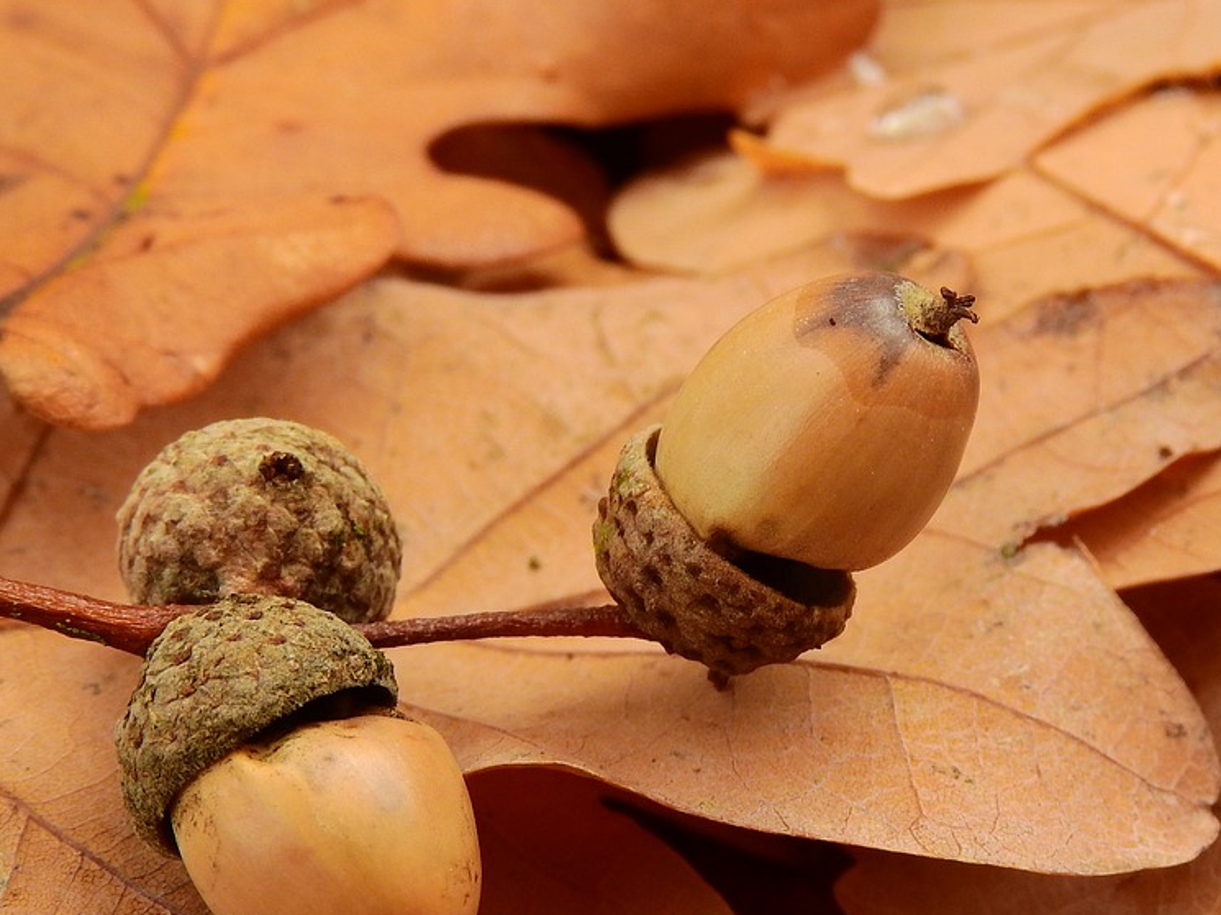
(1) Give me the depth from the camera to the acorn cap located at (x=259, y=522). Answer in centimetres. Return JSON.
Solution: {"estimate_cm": 12.6}
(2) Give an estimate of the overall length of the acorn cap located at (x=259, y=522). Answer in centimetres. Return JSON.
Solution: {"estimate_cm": 1.5}
